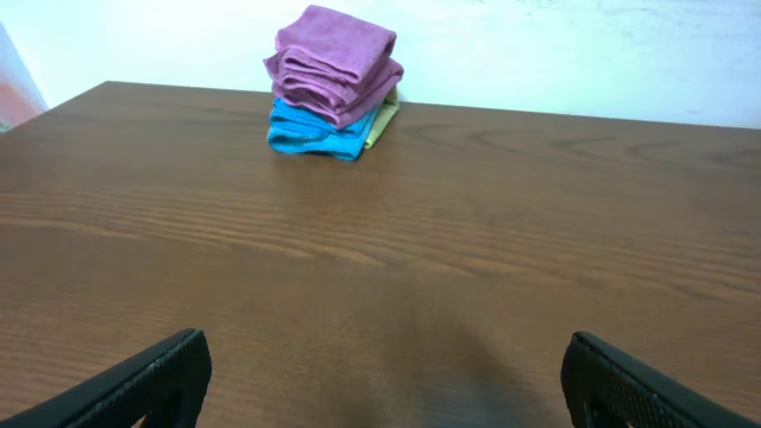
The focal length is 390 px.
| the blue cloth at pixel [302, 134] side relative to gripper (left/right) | Left. |
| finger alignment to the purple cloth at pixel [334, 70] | Left: 5 cm, up: 3 cm. |
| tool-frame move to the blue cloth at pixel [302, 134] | Left: 9 cm, down: 4 cm, forward: 38 cm. |
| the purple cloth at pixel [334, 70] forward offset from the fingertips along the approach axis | 36 cm. |
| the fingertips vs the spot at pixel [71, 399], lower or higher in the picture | Higher. |
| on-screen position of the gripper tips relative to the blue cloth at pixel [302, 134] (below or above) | Below. |
